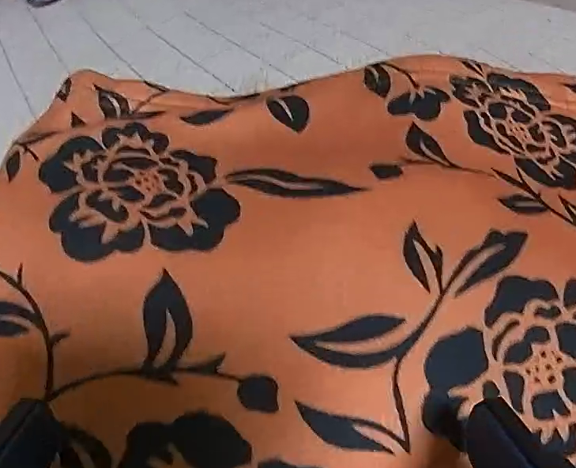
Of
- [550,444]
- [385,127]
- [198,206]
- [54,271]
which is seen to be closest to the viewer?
[550,444]

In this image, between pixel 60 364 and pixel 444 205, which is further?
pixel 444 205

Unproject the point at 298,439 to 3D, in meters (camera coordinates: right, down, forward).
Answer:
(0.003, 0.052, 0.115)

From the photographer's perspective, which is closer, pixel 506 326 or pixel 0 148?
pixel 506 326

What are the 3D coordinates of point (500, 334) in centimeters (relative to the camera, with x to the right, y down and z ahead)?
(6.2, 2.8, 12.9)

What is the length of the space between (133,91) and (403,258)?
15.9cm

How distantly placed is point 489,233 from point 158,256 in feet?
0.349

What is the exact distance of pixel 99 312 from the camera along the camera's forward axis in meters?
0.134

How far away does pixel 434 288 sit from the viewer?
0.453 ft

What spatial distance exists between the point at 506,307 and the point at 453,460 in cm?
4.8

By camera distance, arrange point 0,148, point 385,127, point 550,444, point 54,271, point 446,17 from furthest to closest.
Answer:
point 446,17, point 0,148, point 385,127, point 54,271, point 550,444

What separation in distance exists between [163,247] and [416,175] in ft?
0.294

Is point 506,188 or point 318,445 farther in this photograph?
point 506,188

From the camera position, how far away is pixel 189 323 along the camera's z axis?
13.4 centimetres

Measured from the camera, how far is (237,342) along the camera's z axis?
13.1cm

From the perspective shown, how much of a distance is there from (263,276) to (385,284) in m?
0.036

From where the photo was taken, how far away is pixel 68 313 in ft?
0.435

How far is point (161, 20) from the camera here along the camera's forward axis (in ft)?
1.086

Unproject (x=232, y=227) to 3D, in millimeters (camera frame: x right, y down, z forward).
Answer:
(-18, -2, 157)

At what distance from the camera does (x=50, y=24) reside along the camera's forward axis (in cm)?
33.8

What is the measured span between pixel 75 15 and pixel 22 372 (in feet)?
1.084

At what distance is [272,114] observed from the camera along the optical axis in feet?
0.686

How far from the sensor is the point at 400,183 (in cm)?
16.3
